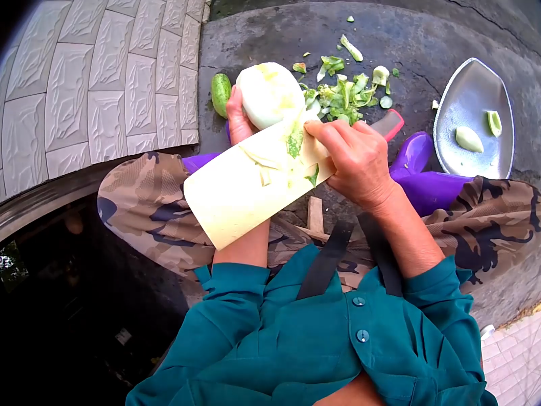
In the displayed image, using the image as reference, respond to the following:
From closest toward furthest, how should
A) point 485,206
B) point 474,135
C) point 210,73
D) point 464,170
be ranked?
point 485,206 < point 474,135 < point 464,170 < point 210,73

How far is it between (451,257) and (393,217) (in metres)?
0.110

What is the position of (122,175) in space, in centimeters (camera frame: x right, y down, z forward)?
(-21.2, -3.7, 23.9)

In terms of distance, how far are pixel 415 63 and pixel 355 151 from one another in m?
0.483

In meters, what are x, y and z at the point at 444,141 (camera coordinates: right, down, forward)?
(0.466, -0.167, 0.398)

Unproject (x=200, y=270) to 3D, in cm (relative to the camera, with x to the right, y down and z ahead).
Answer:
(-10.6, 10.1, 28.9)

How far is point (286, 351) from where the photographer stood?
0.473ft

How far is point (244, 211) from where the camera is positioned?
0.207 metres

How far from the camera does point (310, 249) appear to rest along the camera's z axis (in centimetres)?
29.1

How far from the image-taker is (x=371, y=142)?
194 mm

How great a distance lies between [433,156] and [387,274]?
411mm

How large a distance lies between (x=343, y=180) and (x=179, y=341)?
0.277 metres

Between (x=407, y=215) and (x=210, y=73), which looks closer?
(x=407, y=215)

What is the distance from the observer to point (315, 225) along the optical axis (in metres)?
0.470

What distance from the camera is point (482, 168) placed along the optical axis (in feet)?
1.254

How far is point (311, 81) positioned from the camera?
48.1cm

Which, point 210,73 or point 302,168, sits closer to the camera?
point 302,168

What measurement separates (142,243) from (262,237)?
18.0 cm

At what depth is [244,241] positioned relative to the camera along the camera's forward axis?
0.272m

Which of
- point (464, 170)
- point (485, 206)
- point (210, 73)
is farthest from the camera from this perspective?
point (210, 73)

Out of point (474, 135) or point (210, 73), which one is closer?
point (474, 135)

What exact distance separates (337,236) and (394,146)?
1.125 ft

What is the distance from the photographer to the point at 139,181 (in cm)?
25.1
